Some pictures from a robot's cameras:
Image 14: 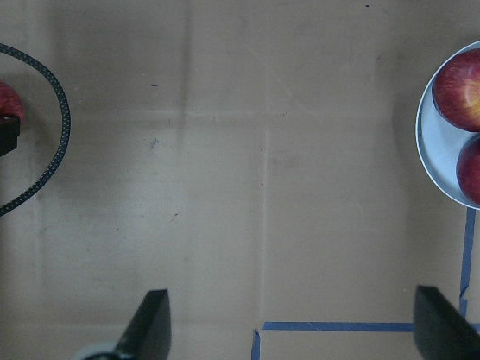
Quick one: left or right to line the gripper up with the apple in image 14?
right
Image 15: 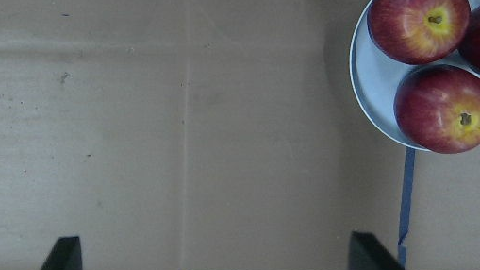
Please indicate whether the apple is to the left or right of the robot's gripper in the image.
right
